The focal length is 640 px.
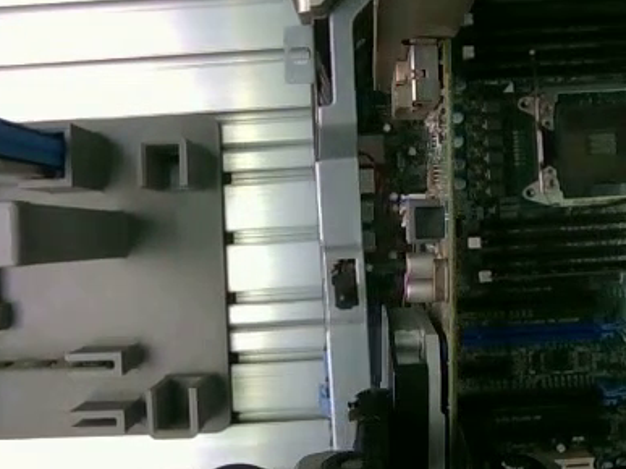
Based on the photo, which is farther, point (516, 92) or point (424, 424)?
point (516, 92)

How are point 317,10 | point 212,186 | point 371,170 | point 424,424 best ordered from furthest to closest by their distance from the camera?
point 212,186 > point 371,170 > point 317,10 > point 424,424

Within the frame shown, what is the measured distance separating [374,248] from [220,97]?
0.147 m

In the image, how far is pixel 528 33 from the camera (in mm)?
386

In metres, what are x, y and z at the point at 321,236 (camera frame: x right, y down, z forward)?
(0.004, 0.001, 0.256)

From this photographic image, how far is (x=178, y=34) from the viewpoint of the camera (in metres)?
0.436

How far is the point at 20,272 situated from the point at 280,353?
0.182 meters

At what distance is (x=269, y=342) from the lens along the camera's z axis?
43.3cm

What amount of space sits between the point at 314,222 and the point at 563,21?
205 millimetres

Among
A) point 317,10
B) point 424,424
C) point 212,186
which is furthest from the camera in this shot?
point 212,186

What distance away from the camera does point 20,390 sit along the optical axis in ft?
1.464

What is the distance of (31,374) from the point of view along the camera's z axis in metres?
0.445

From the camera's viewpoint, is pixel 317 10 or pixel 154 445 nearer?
pixel 317 10

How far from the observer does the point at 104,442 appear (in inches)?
17.54

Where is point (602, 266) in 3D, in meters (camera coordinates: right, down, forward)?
(0.183, 0.020, 0.384)

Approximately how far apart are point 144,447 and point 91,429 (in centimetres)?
4.1

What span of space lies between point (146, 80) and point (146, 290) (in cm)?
14.1

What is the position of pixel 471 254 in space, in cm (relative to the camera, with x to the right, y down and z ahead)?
(10.0, 1.3, 39.2)

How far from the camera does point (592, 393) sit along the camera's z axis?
15.23 inches

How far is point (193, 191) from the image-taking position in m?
0.432

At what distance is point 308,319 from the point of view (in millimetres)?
429

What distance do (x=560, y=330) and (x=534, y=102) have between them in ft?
0.476

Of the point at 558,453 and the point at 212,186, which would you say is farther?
the point at 212,186
